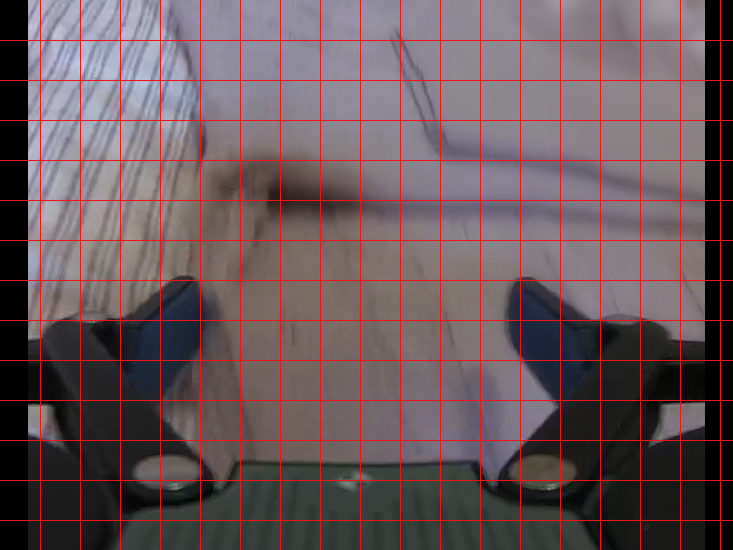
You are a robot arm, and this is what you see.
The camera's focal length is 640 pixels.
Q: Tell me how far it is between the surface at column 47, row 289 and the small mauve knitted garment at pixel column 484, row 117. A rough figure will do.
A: 19 cm.
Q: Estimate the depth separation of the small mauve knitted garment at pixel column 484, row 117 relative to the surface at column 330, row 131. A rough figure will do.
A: 4 cm.
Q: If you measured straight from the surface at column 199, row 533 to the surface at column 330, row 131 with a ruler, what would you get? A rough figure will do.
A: 18 cm.
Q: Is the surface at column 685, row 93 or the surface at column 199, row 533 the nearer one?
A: The surface at column 199, row 533.
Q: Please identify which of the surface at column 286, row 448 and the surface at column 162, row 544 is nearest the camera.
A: The surface at column 162, row 544.
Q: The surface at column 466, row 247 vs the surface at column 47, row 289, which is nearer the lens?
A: The surface at column 47, row 289.
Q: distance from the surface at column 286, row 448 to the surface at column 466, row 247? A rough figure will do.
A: 10 cm.
